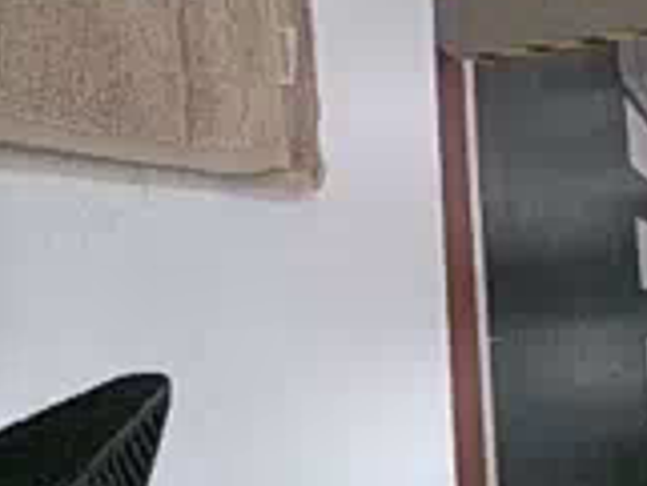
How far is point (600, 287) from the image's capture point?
5062 millimetres

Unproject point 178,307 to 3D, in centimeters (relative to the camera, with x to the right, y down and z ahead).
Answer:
(-5.4, 2.4, 36.4)

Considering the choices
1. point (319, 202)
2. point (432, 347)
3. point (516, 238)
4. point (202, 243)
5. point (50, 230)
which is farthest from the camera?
point (516, 238)

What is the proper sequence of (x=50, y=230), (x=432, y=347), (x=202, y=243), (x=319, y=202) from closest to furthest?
(x=50, y=230) → (x=202, y=243) → (x=319, y=202) → (x=432, y=347)

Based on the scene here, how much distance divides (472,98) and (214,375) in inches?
116.87

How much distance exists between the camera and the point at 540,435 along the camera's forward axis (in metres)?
3.694

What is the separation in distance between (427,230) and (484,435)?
2635 mm

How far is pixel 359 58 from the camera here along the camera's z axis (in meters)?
0.516

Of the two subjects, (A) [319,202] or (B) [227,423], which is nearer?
(B) [227,423]

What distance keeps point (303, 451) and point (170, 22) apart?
0.210m

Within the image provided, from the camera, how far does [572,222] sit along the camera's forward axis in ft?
15.028

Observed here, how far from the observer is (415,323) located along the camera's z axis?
0.554 m

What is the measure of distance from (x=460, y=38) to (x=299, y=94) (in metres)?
2.459

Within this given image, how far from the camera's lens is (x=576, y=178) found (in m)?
4.738

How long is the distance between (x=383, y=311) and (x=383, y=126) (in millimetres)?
113

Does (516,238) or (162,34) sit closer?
(162,34)

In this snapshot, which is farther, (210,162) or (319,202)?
(319,202)

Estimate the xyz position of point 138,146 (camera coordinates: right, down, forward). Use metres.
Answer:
(-0.065, -0.036, 0.335)

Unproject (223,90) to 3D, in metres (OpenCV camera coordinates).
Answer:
(-0.041, -0.064, 0.377)

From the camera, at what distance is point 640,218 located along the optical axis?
6.649 meters

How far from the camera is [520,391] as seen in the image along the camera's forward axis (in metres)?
3.519

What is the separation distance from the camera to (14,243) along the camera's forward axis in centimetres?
30.2

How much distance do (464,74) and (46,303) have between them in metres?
2.957
